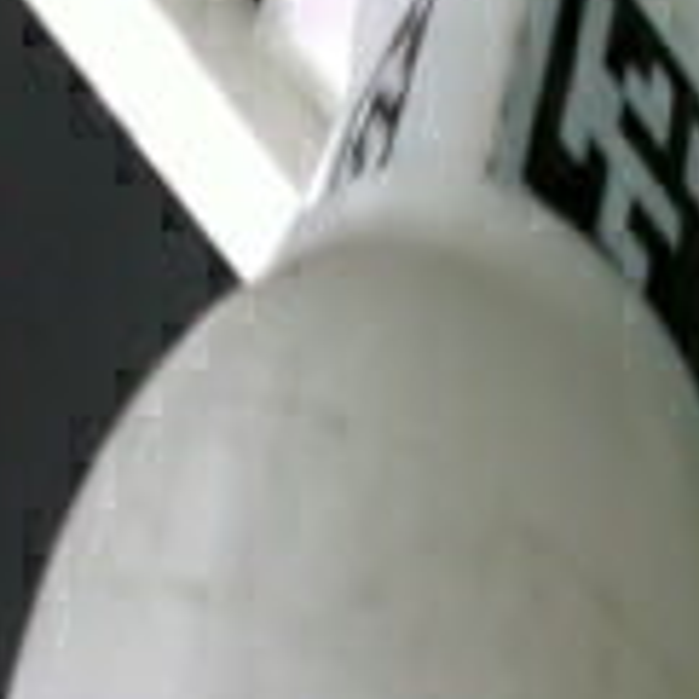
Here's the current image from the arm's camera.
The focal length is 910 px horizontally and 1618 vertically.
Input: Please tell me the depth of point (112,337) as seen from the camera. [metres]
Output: About 0.271 m
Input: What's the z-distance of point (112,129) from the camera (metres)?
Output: About 0.246 m
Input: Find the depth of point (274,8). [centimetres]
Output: About 21.5 cm
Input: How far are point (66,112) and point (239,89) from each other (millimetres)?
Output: About 65 mm
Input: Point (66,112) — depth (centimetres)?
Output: About 24.6 cm
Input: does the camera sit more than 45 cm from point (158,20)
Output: No
